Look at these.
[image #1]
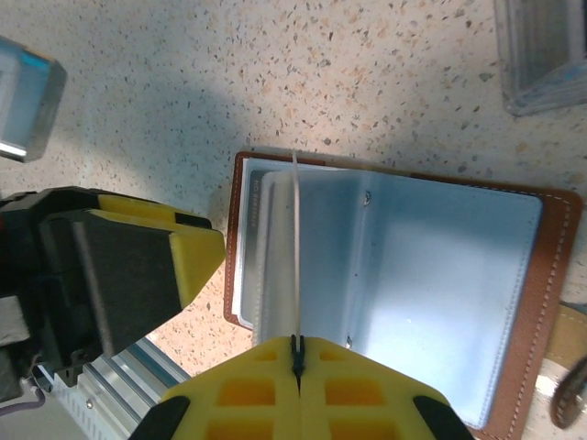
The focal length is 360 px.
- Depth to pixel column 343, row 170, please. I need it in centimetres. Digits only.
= 16.1
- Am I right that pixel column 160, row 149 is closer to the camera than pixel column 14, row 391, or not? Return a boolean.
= False
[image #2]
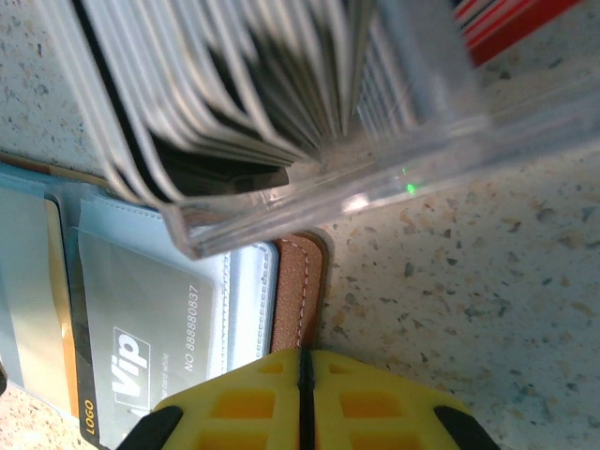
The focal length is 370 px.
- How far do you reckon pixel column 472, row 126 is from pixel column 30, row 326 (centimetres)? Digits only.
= 15.5
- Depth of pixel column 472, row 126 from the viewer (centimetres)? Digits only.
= 6.4
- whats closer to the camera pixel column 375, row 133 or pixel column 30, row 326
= pixel column 375, row 133
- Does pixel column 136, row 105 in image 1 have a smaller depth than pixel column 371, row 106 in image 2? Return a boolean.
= False
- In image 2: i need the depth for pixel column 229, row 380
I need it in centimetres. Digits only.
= 7.2
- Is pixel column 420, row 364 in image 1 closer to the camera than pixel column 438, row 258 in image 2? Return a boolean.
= False
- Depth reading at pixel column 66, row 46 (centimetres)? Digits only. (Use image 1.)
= 30.5
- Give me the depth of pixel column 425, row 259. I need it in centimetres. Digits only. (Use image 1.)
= 14.5
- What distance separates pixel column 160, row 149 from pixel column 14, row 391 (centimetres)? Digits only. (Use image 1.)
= 16.4
